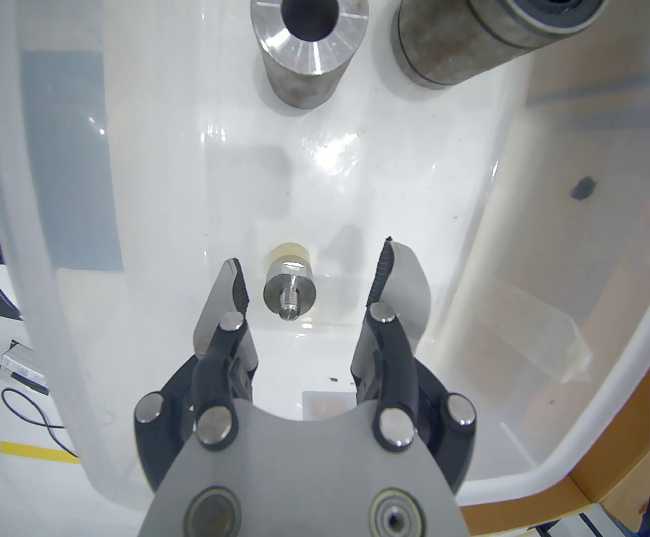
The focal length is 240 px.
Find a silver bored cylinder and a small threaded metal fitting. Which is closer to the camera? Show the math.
Silver bored cylinder: pixel (306, 46), depth ~ 7.5 cm
Small threaded metal fitting: pixel (289, 294), depth ~ 11.0 cm
Depths: 7.5 < 11.0
Closer: silver bored cylinder
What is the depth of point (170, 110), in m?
0.120
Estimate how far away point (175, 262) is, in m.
0.150
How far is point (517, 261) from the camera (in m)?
0.129
